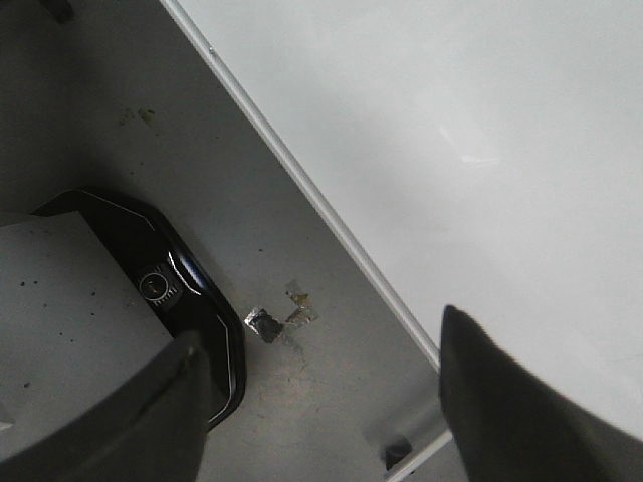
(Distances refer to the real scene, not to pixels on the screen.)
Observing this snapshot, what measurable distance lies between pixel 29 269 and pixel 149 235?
11.56 inches

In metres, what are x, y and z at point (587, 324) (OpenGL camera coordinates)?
(0.162, -0.058, -0.302)

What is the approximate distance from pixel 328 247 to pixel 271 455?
1.443ft

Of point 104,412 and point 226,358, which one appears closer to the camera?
point 104,412

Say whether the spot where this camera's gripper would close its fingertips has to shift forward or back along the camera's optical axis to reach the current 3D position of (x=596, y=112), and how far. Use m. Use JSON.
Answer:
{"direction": "forward", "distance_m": 0.125}

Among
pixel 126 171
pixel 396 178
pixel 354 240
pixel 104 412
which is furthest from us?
pixel 126 171

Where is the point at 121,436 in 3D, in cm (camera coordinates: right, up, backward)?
(-2.8, -3.0, -7.1)

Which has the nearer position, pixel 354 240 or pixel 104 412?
pixel 104 412

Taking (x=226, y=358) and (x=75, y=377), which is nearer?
(x=75, y=377)

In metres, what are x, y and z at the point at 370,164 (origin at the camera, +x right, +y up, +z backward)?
(0.037, 0.047, -0.359)

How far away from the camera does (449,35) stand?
272 mm

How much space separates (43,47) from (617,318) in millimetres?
1166

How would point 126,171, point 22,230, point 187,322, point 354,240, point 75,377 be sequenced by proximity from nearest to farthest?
point 354,240
point 75,377
point 22,230
point 187,322
point 126,171

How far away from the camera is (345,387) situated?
3.394 feet

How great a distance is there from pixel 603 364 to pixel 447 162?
0.514 feet

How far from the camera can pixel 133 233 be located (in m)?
0.93

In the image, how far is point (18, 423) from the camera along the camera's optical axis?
0.50m

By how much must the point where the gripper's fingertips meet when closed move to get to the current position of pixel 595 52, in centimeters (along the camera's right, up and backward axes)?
(12.5, 11.3, -11.4)

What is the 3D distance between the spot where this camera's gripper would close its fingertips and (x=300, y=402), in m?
0.97

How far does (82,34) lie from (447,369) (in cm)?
118.8

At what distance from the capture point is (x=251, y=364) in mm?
1029

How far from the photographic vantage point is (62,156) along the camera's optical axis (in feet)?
3.41

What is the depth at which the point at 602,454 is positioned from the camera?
6.4cm

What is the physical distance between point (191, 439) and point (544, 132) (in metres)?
0.24

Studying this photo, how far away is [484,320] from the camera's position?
0.36 meters

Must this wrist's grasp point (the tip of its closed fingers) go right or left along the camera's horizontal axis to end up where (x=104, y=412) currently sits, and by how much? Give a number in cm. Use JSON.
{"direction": "left", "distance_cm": 3.7}

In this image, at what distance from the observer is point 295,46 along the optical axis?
0.35 metres
